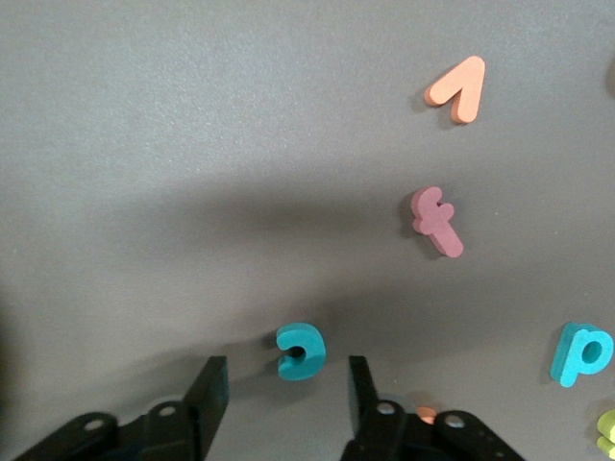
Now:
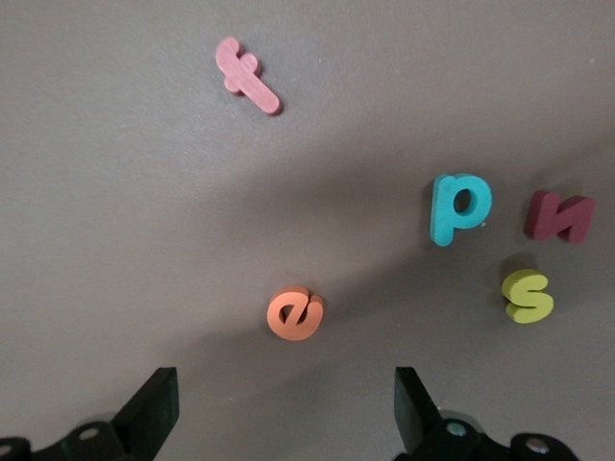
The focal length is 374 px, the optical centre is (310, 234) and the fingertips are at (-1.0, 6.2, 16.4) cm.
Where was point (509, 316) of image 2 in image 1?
[599, 449]
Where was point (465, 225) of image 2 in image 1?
[587, 371]
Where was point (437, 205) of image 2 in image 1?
[569, 351]
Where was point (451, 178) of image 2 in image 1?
[585, 330]
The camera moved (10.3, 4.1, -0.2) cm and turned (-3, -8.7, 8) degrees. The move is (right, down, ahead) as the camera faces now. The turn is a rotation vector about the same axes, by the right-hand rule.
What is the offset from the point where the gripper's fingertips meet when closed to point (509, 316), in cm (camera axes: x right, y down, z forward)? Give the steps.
Same point in image 1: (599, 449)
Lens distortion: small
Without the rotation = (599, 449) rotated by (3, 8.7, -8) degrees = (723, 403)
Disparity in x = 723 - 509 = 214 px
Pixels from centre = 723 - 310 = 413 px
Depth = (focal length * move right - pixels from centre * move ahead) / disparity = (374 * 10.3 - 413 * (-0.2)) / 214 = (3852.2 - (-82.6)) / 214 = 3934.8 / 214 = 18.4 cm
Right of the camera = (x - centre x) * depth / focal length = (509 - 310) * 18.4 / 374 = 9.8 cm
Down from the camera = (y - centre y) * depth / focal length = (316 - 234) * 18.4 / 374 = 4.0 cm
Offset = (right, down, depth) - fingertips = (9.8, 4.0, 18.4) - (-1.0, 6.2, 16.4) = (10.8, -2.2, 2.0) cm
Is that point where the fingertips would close? no
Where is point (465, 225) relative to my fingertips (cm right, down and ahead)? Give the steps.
Same point in image 1: (587, 371)
Lens distortion: small
Without the rotation = (587, 371) rotated by (3, 8.7, -8) degrees = (699, 318)
Disparity in x = 699 - 465 = 234 px
Pixels from centre = 699 - 310 = 389 px
Depth = (focal length * move right - pixels from centre * move ahead) / disparity = (374 * 10.3 - 389 * (-0.2)) / 234 = (3852.2 - (-77.8)) / 234 = 3930 / 234 = 16.8 cm
Right of the camera = (x - centre x) * depth / focal length = (465 - 310) * 16.8 / 374 = 7.0 cm
Down from the camera = (y - centre y) * depth / focal length = (225 - 234) * 16.8 / 374 = -0.4 cm
Offset = (right, down, depth) - fingertips = (7.0, -0.4, 16.8) - (-1.0, 6.2, 16.4) = (8.0, -6.6, 0.4) cm
Is that point where the fingertips would close? no
